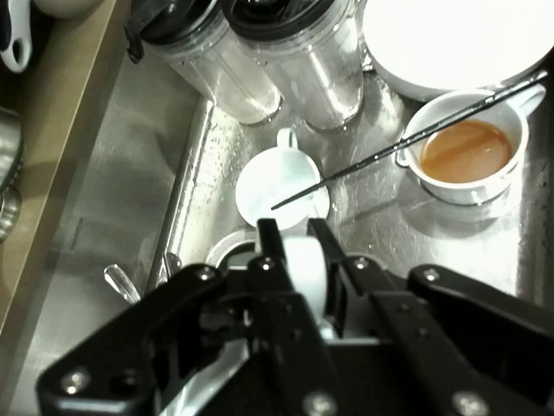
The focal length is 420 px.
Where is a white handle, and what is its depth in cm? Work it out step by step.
Pixel: (527, 100)
Edge pixels: (517, 108), (546, 91)
Span in the image = √((546 − 517)² + (108 − 91)²) = 34 px
Physical span ≈ 2.6 cm
Depth = focal length × physical span / span in the image = 420 × 2.6 / 34 = 32.1 cm
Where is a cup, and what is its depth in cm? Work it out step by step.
Pixel: (280, 172)
Edge pixels: (236, 202), (317, 167)
Span in the image = √((317 − 236)² + (202 − 167)²) = 88 px
Physical span ≈ 8.7 cm
Depth = focal length × physical span / span in the image = 420 × 8.7 / 88 = 41.5 cm
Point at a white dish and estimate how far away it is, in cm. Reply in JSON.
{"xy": [447, 45], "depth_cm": 37.8}
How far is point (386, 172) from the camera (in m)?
0.441
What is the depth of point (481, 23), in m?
0.372
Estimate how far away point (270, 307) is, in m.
0.098
